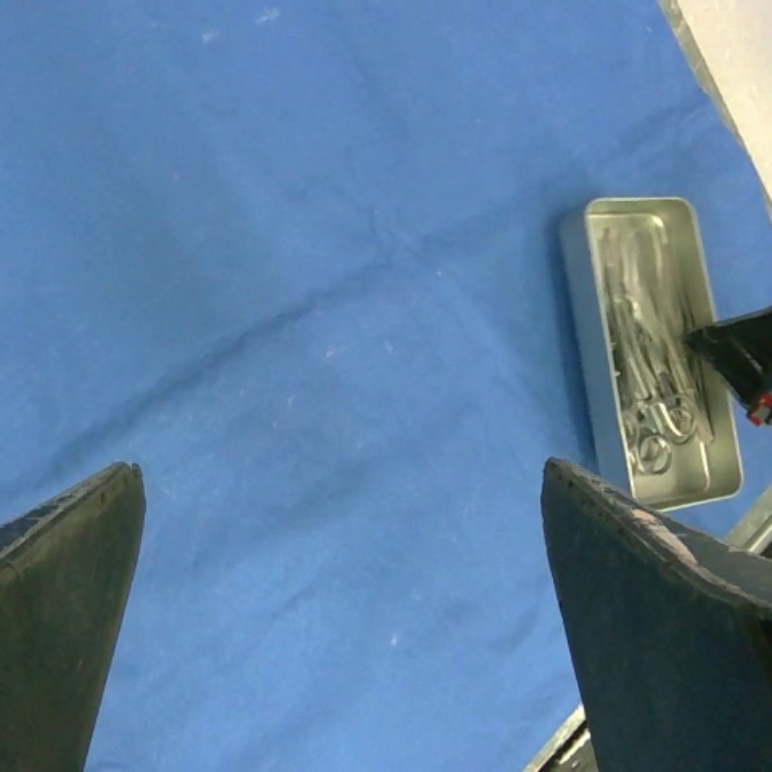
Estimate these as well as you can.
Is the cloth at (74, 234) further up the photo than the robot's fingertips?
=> Yes
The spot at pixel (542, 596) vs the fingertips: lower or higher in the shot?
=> Lower
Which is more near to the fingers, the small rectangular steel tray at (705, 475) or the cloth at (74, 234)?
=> Nearer: the cloth
